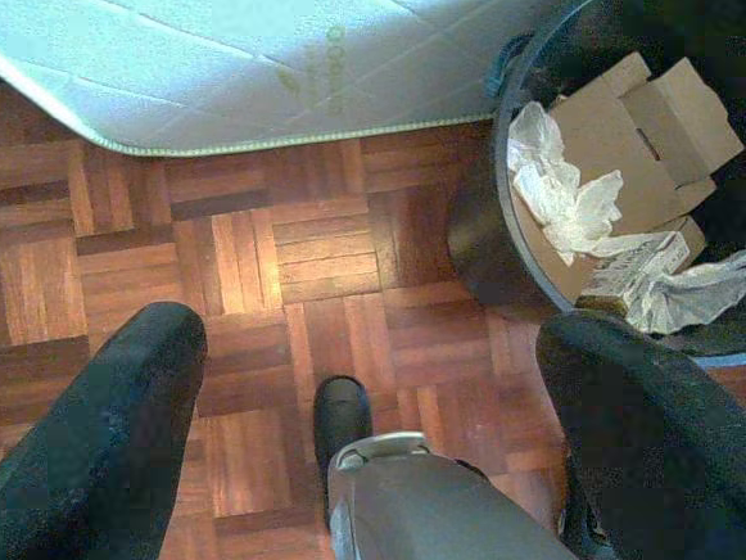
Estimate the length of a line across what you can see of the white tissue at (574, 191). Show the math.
Actual size: about 17.3 cm
Edges: (522, 111), (616, 255)
Size in pixels = sqrt((616 - 522)^2 + (255 - 111)^2) = 172 px
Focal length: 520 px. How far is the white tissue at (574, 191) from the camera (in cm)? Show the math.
Distance from the camera = focal length * actual size / size in pixels = 520 * 17.3 / 172 = 52.3 cm
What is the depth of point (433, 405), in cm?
64.3
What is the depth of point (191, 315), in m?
0.097
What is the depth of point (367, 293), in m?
0.645
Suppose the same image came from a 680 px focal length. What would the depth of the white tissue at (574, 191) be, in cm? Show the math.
Distance from the camera = focal length * actual size / size in pixels = 680 * 17.3 / 172 = 68.4 cm
